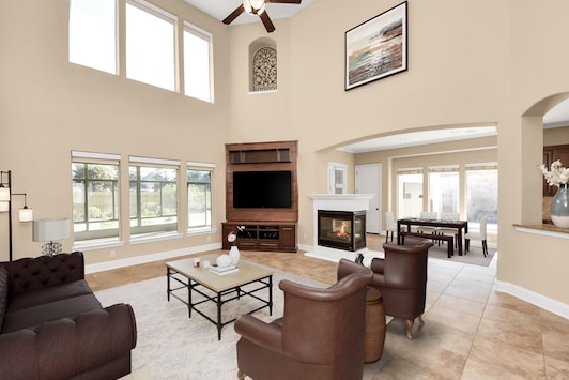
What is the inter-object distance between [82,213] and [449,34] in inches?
306

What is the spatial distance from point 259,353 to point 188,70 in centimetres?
673

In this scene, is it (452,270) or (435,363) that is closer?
(435,363)

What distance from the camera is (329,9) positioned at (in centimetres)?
618

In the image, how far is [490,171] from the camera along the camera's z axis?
755 cm

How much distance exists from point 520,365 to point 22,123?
7084 millimetres

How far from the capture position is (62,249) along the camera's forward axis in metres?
4.55

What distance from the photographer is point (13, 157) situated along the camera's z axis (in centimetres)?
417

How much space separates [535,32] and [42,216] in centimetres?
781

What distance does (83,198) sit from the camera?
538 centimetres

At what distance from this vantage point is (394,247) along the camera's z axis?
2.80 meters

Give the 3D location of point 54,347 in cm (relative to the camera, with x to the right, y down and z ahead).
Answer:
(-116, 79, 129)

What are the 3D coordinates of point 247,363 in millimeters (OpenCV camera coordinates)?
(-261, 1221, 1838)

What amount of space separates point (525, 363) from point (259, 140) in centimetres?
613

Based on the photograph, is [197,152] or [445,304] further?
[197,152]

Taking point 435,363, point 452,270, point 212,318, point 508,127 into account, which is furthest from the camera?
point 452,270

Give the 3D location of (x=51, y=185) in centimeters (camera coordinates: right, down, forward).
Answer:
(-404, -7, 450)

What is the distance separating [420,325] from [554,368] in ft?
3.36

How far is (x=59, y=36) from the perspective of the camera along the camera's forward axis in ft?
15.2

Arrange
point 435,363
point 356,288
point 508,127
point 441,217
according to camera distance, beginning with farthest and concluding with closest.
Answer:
point 441,217, point 508,127, point 435,363, point 356,288

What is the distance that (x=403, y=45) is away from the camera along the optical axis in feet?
16.0

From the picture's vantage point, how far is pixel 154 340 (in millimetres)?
2589

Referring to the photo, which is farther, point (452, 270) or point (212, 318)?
point (452, 270)
